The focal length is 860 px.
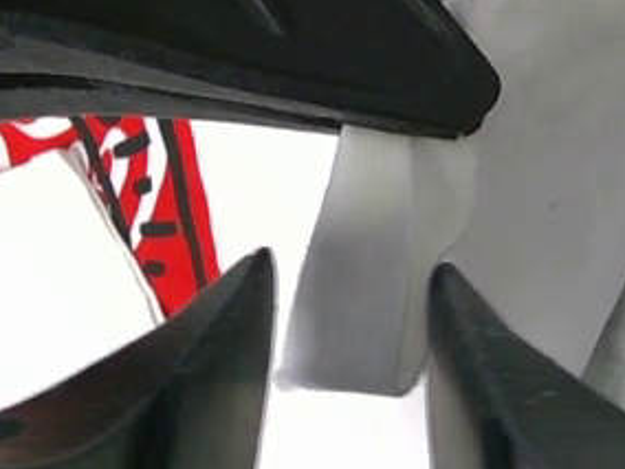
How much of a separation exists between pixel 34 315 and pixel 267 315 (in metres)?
0.28

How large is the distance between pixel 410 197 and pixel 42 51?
2.45 inches

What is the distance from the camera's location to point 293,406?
31.7cm

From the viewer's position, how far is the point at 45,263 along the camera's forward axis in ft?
1.26

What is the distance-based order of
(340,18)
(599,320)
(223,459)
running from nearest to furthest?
(223,459), (340,18), (599,320)

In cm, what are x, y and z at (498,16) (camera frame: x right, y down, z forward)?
(3.5, -4.0, 15.6)

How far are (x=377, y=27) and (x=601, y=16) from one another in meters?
0.06

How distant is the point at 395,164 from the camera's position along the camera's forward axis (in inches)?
5.68

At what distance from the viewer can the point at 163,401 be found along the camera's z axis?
0.09 metres

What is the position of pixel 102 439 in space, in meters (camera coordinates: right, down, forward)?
(-0.017, 0.017, 0.075)

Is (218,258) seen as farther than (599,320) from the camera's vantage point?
Yes

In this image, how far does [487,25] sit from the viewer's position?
15.4 cm

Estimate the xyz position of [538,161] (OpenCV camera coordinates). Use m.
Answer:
(0.047, -0.015, 0.175)

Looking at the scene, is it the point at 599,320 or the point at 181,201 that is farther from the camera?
the point at 181,201

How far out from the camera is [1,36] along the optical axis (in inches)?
4.98

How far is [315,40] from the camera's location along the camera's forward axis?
0.449ft

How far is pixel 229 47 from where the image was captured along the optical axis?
0.440 ft

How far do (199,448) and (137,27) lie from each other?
0.07m

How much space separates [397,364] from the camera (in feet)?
0.49

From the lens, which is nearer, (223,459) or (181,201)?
(223,459)

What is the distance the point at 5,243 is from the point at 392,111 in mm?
300

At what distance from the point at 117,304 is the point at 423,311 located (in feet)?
0.77

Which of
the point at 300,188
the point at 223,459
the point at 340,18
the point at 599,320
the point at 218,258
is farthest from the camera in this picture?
the point at 218,258
